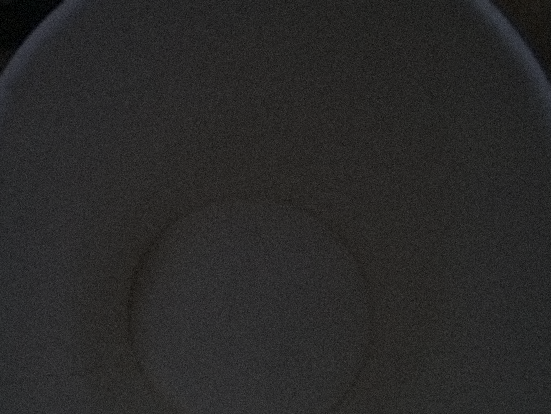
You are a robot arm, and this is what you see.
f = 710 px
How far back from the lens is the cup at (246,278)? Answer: About 11.2 centimeters
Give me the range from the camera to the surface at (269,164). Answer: About 10.8 centimeters
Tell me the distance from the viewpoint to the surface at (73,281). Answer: About 9.1 centimeters
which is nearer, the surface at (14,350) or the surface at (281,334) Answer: The surface at (14,350)
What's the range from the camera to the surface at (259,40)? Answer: About 8.9 centimeters
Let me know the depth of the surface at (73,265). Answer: About 9.1 centimeters
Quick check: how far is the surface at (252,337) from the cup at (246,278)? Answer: About 0.9 centimeters
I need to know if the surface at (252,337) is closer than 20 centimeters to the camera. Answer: Yep
